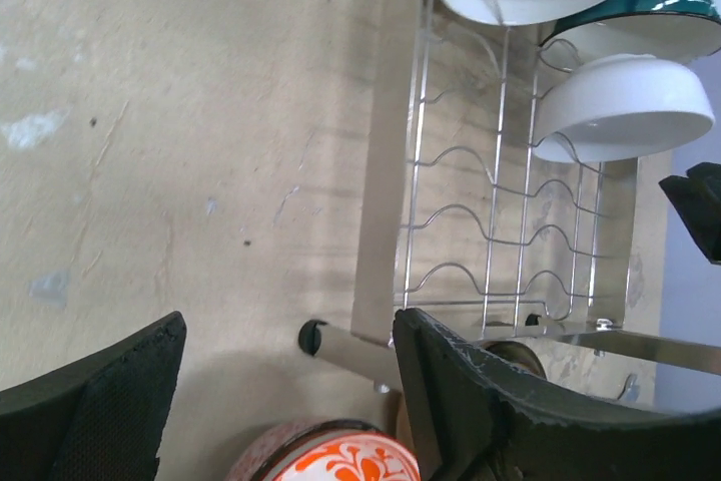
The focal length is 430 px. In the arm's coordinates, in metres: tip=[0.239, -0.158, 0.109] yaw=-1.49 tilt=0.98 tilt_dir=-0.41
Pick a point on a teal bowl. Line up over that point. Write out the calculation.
Teal bowl: pixel (677, 30)
Spot straight below the gripper: (196, 289)
Offset right in the image ~ 0.283 m
Offset up in the image ~ 0.170 m
Image right, in the arm's axes = (cos(yaw), sin(yaw)) = (cos(-1.49), sin(-1.49)) = (0.081, -0.997)
Image up, in the arm's axes = (-sin(yaw), cos(yaw)) = (0.997, 0.081)
Move = offset right * image right + offset up * image up = 0.283 * (0.081, -0.997) + 0.170 * (0.997, 0.081) = (0.192, -0.268) m
Target = tip + move = (0.239, -0.158) + (0.192, -0.268) = (0.431, -0.426) m
Distance to move = sqrt(0.192**2 + (-0.268)**2) = 0.330 m
Lined up before the move (within 0.02 m)? 0.330 >= 0.02, so no
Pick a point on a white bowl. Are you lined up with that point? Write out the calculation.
White bowl: pixel (630, 109)
Spot straight below the gripper: (196, 289)
Offset right in the image ~ 0.235 m
Offset up in the image ~ 0.110 m
Image right, in the arm's axes = (cos(yaw), sin(yaw)) = (cos(-1.49), sin(-1.49)) = (0.081, -0.997)
Image up, in the arm's axes = (-sin(yaw), cos(yaw)) = (0.997, 0.081)
Move = offset right * image right + offset up * image up = 0.235 * (0.081, -0.997) + 0.110 * (0.997, 0.081) = (0.129, -0.225) m
Target = tip + move = (0.239, -0.158) + (0.129, -0.225) = (0.368, -0.383) m
Distance to move = sqrt(0.129**2 + (-0.225)**2) = 0.259 m
Lined up (within 0.02 m)? 0.259 >= 0.02, so no
